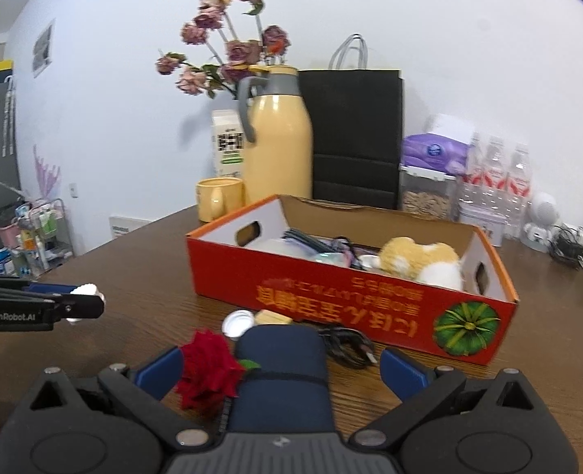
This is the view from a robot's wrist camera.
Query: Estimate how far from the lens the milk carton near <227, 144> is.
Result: 67.7 cm
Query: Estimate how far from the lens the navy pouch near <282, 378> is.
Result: 18.4 cm
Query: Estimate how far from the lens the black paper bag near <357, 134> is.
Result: 61.3 cm
